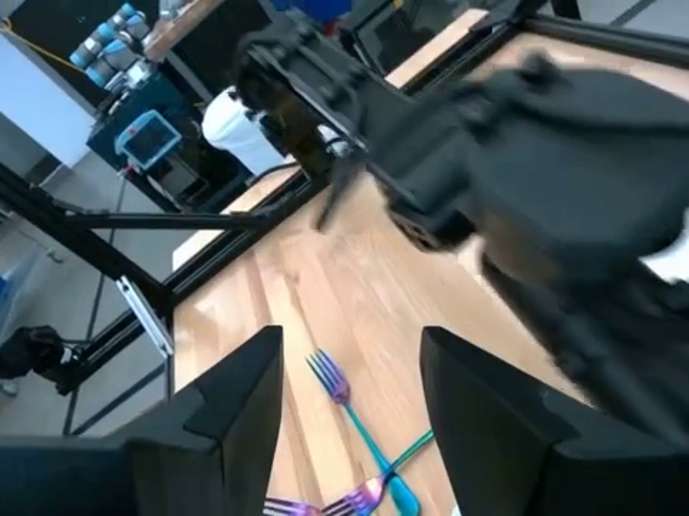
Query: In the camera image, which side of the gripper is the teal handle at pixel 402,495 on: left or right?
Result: right
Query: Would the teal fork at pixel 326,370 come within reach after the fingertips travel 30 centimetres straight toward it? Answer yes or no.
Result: No.
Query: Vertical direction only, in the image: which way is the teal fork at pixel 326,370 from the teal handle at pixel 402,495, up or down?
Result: up
